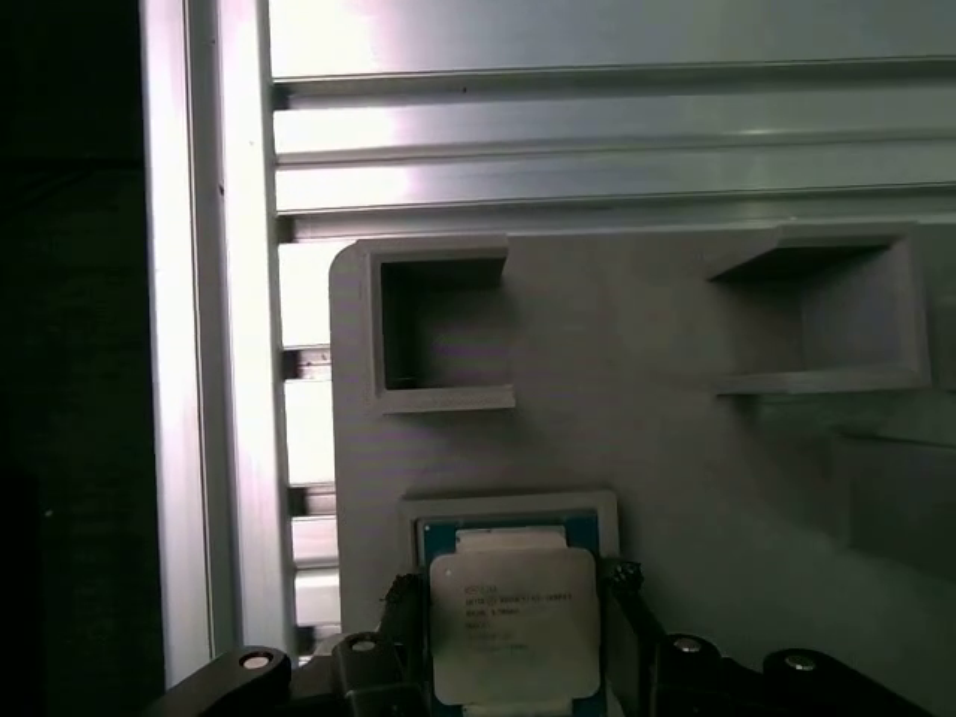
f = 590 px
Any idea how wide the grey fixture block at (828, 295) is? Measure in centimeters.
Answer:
4.6 centimeters or so.
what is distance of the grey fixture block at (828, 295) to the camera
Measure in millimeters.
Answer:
About 157 millimeters from the camera.
